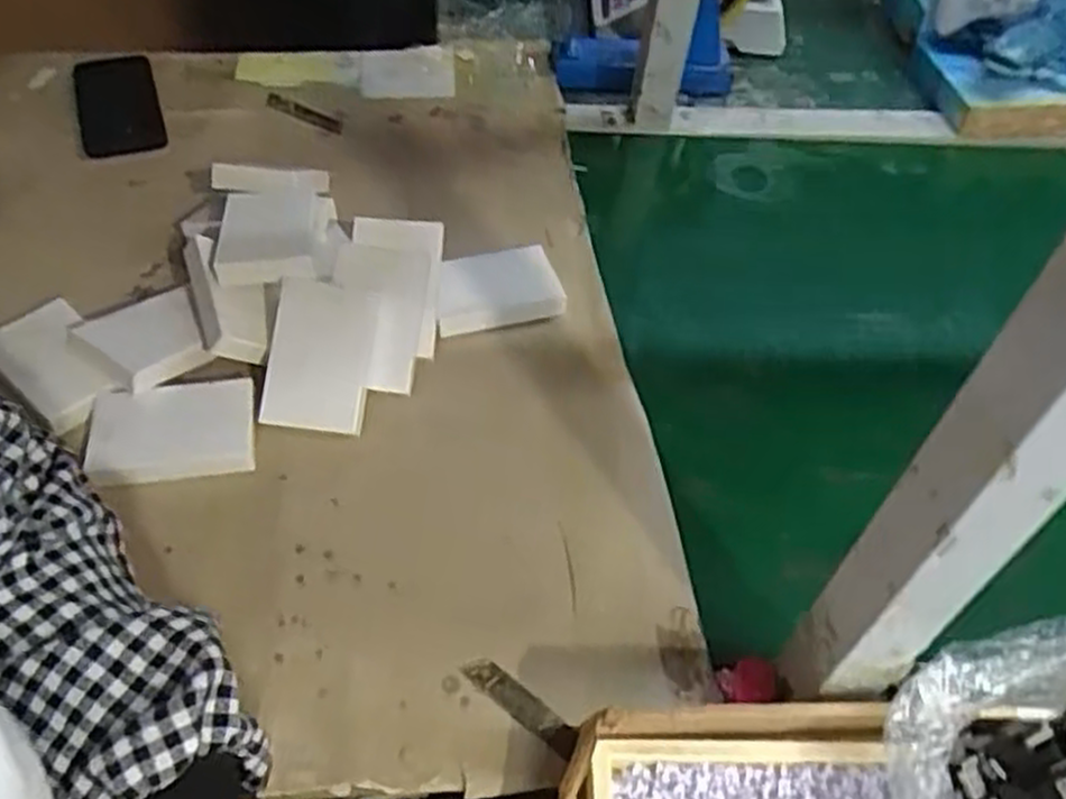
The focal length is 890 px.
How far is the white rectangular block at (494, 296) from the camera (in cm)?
77.3
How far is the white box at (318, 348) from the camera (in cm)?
67.7
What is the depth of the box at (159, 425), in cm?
65.1
